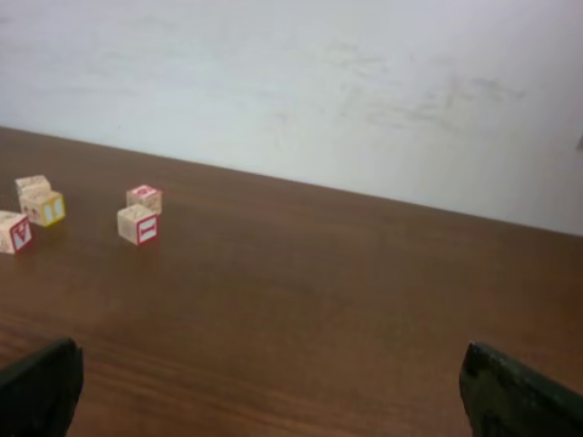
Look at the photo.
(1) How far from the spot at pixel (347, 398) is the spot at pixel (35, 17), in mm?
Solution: Just about 677 mm.
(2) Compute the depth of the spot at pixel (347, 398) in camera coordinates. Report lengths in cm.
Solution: 29.7 cm from the camera.
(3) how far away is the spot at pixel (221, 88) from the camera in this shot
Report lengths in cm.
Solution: It's about 59.2 cm away.
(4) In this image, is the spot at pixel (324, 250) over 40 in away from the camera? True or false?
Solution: false
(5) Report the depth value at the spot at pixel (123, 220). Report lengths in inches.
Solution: 16.4 in from the camera.
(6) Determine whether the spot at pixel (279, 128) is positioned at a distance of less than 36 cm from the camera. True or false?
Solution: false
